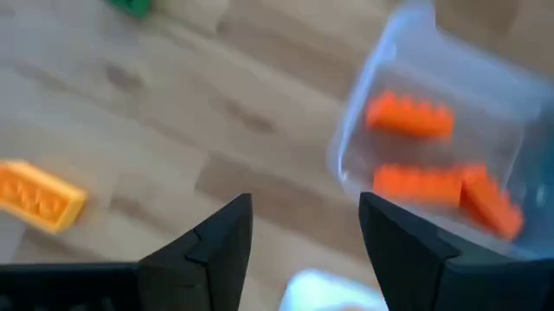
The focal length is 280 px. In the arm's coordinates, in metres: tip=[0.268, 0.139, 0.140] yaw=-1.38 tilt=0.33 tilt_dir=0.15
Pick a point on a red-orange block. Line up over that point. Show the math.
Red-orange block: pixel (421, 120)
Spot straight below the gripper: (290, 171)
Gap right in the picture ~ 0.110 m
Gap up in the picture ~ 0.046 m
Picture right, in the arm's axes = (cos(yaw), sin(yaw)) = (cos(-1.38), sin(-1.38)) = (0.190, -0.982)
Picture up, in the arm's axes = (-sin(yaw), cos(yaw)) = (0.982, 0.190)
Move = gap right * picture right + gap up * picture up = 0.110 * (0.190, -0.982) + 0.046 * (0.982, 0.190) = (0.066, -0.099) m
Goal = tip + move = (0.268, 0.139) + (0.066, -0.099) = (0.334, 0.040) m
Length of the move = sqrt(0.066**2 + (-0.099)**2) = 0.119 m
Lined up to begin with (within 0.02 m)? 0.119 >= 0.02, so no
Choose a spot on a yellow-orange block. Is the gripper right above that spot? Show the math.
Yellow-orange block: pixel (41, 199)
Spot straight below the gripper: (290, 171)
Gap right in the picture ~ -0.208 m
Gap up in the picture ~ -0.021 m
Picture right, in the arm's axes = (cos(yaw), sin(yaw)) = (cos(-1.38), sin(-1.38)) = (0.190, -0.982)
Picture up, in the arm's axes = (-sin(yaw), cos(yaw)) = (0.982, 0.190)
Move = gap right * picture right + gap up * picture up = -0.208 * (0.190, -0.982) + (-0.021) * (0.982, 0.190) = (-0.060, 0.200) m
Goal = tip + move = (0.268, 0.139) + (-0.060, 0.200) = (0.208, 0.339) m
Length of the move = sqrt((-0.060)**2 + 0.200**2) = 0.209 m
Lined up (within 0.02 m)? 0.209 >= 0.02, so no
